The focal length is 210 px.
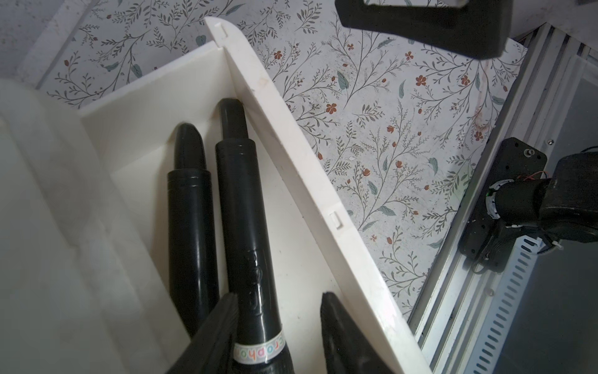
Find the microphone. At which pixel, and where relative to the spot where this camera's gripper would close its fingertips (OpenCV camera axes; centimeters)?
(239, 200), offset (-3.4, -4.0, 5.7)

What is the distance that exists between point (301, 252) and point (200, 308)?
0.277ft

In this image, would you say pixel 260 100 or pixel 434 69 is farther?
pixel 434 69

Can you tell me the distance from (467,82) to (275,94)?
0.394 meters

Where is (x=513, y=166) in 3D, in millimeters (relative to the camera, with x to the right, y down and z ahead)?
(367, -28, 336)

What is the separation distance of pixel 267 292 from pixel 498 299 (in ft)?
1.316

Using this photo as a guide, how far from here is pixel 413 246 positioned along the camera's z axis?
32.9 centimetres

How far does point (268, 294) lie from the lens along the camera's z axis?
5.65 inches

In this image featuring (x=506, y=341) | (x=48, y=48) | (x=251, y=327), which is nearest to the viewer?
(x=251, y=327)

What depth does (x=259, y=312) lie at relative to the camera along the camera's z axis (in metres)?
0.136

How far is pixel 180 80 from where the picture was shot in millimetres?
142

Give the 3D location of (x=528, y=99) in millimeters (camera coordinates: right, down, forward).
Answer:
(409, -135, 351)

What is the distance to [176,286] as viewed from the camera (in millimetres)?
139

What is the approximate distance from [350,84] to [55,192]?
0.367 metres

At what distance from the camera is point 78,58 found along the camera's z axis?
351 mm

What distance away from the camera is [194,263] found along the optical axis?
5.61 inches

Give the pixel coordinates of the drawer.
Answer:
(291, 145)

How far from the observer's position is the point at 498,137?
0.346 m

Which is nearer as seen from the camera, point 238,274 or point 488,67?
point 238,274
